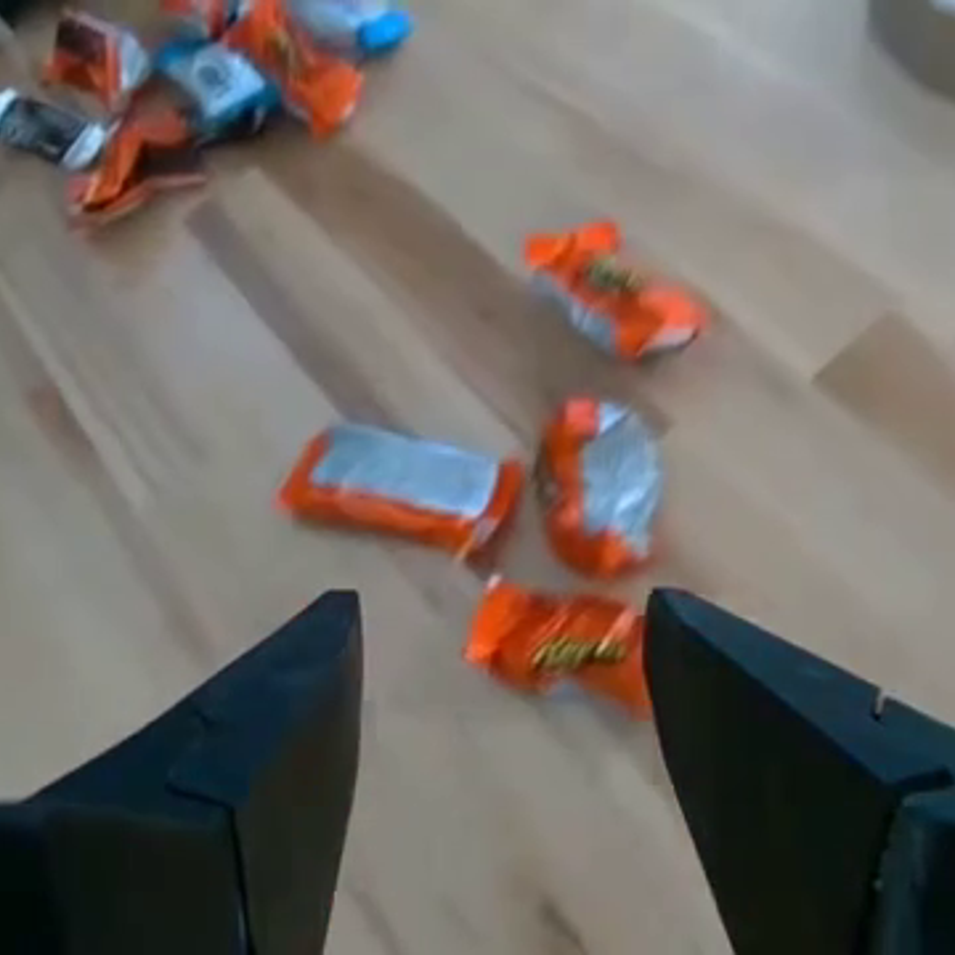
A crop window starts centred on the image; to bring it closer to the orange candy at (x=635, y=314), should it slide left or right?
right
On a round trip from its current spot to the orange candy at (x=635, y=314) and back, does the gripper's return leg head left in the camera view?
yes
